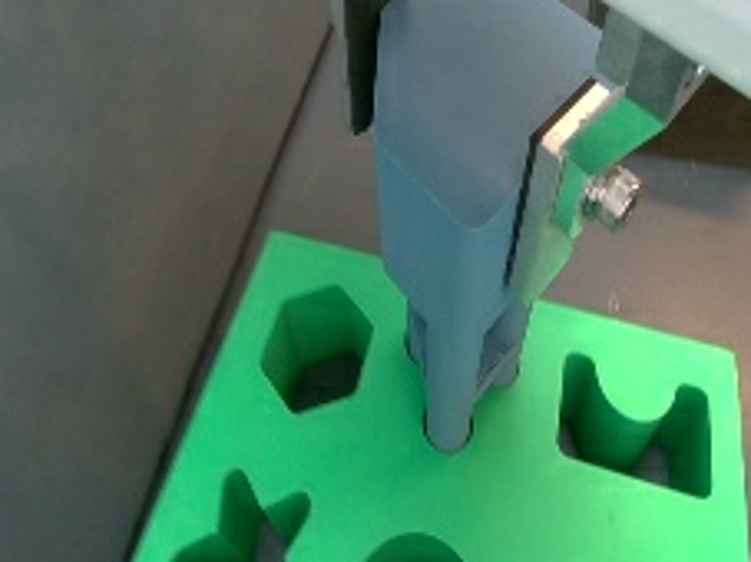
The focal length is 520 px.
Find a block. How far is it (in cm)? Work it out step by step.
Pixel: (593, 517)
Edges: (173, 469), (742, 469)
Apparent span = 742 - 173 = 569 px
Real span ≈ 23.5 cm
Distance = focal length · real span / apparent span = 520 · 23.5 / 569 = 21.5 cm
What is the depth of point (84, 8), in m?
0.290
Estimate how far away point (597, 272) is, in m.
0.314
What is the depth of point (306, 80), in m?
0.403
